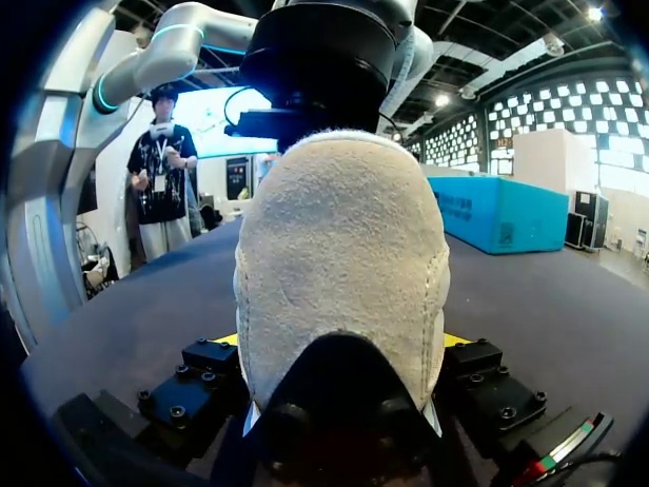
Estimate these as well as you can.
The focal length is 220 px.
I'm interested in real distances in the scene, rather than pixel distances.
Query: Can you estimate how far point (466, 105) is from point (457, 136)? Answer in a sentence.
Result: The segment joining point (457, 136) and point (466, 105) has a length of 113.3 cm.
Query: From the camera's point of view, is point (210, 386) or point (225, 275) farther away? Answer in a sentence.
Result: Comparing point (210, 386) and point (225, 275), the more distant object is point (225, 275).
Query: Estimate the distance from the camera to point (348, 255). Answer in a sentence.
Result: The estimated depth of point (348, 255) from the camera is 5.5 cm.
Query: Depth-wise, point (457, 136) or point (466, 105): which comes first? Answer in a sentence.
Result: Of point (457, 136) and point (466, 105), nearest the camera position is point (466, 105).
Query: What's the camera's distance to point (199, 305)? Tell me briefly.
Result: Judging by eye, point (199, 305) is 20.2 cm from the camera.
Query: depth from camera for point (451, 153)
Tell me briefly.
Result: The z-distance from the camera to point (451, 153) is 590.8 cm.
